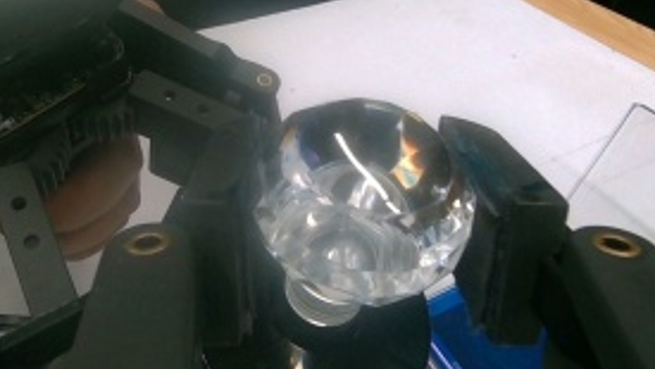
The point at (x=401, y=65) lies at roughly 418 mm from the camera.
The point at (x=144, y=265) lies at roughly 66 mm from the camera.
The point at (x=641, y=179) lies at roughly 227 mm from the camera.
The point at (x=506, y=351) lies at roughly 227 mm from the camera.
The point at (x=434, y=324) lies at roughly 235 mm from the camera.
